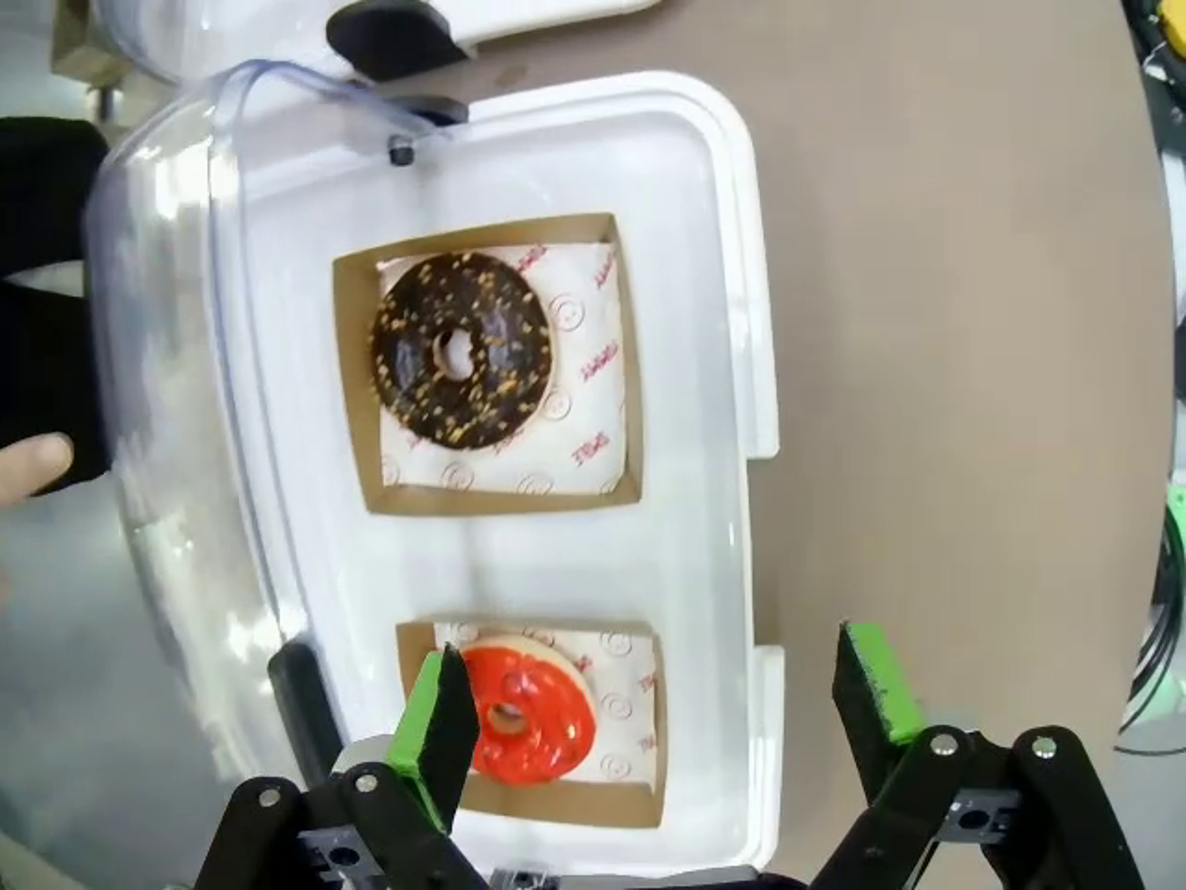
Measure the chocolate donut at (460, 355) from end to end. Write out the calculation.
Real size ≈ 9.2 cm
Endpoints: (461, 254), (461, 449)
Size in pixels = 449 - 254 = 195 px
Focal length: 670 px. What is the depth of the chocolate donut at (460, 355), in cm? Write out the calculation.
Depth = focal length × real size / size in pixels = 670 × 9.2 / 195 = 31.6 cm
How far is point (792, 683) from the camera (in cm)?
35.0
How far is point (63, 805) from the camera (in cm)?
204.6
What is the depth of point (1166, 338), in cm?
27.1
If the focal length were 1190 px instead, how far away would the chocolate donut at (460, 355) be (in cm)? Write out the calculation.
Depth = focal length × real size / size in pixels = 1190 × 9.2 / 195 = 56.1 cm
